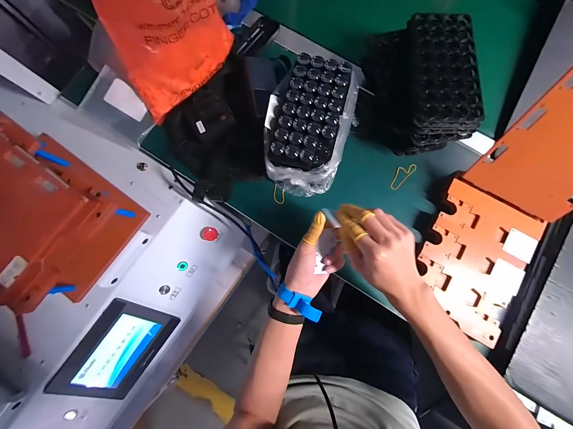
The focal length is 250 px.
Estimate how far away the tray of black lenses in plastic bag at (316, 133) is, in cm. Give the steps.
Edges: (322, 56), (290, 194)
Real size: about 25.8 cm
Apparent size = sqrt((322 - 290)^2 + (194 - 56)^2) = 142 px
Distance from the camera = focal length * real size / apparent size = 250 * 25.8 / 142 = 45.4 cm
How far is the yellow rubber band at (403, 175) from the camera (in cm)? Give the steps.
Edges: (414, 163), (390, 188)
Real size: about 6.9 cm
Apparent size = sqrt((414 - 390)^2 + (188 - 163)^2) = 35 px
Distance from the camera = focal length * real size / apparent size = 250 * 6.9 / 35 = 49.3 cm
